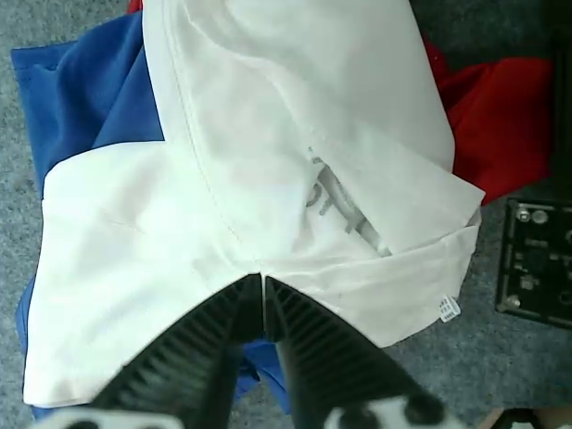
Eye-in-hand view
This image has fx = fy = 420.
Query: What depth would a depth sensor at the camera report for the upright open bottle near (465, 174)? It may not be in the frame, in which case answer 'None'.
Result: None
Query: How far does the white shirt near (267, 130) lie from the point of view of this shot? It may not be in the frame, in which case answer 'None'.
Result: 18.9cm.
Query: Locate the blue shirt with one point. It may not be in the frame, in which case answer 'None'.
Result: (92, 94)
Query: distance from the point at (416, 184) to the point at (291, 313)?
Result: 9.1cm.
